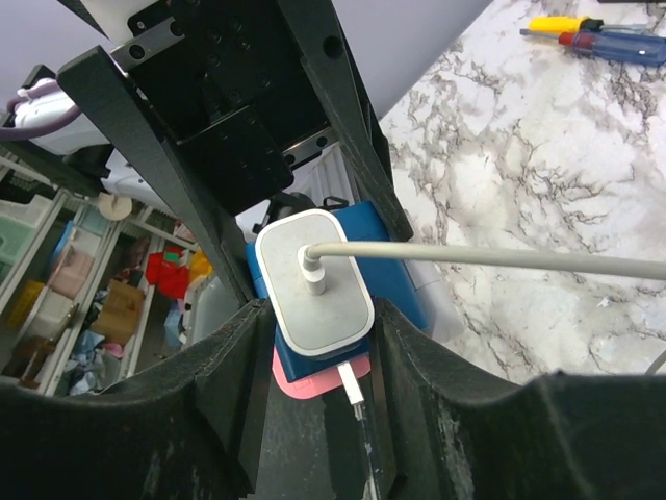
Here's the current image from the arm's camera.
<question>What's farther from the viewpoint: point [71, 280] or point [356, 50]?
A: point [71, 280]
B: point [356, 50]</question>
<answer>A</answer>
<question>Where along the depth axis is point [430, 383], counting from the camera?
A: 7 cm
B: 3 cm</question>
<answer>A</answer>
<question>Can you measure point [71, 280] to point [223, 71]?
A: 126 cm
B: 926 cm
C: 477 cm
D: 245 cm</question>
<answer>D</answer>
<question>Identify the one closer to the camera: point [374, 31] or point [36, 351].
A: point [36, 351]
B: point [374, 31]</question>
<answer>B</answer>
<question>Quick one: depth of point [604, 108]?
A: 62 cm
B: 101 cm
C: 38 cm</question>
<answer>C</answer>
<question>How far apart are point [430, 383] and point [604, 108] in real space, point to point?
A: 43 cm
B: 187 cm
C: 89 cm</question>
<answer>A</answer>
